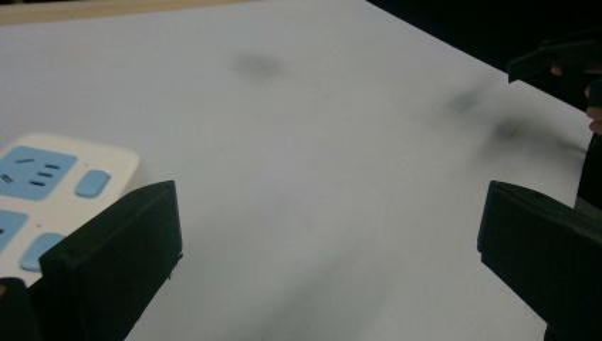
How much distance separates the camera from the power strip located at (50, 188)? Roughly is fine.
About 0.16 m from the camera.
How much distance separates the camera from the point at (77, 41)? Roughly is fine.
About 0.31 m from the camera.
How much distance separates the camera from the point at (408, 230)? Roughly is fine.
About 0.24 m from the camera.
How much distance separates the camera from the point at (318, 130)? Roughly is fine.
About 0.30 m from the camera.
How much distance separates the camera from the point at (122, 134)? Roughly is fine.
About 0.24 m from the camera.
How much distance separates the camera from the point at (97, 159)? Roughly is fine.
About 0.18 m from the camera.
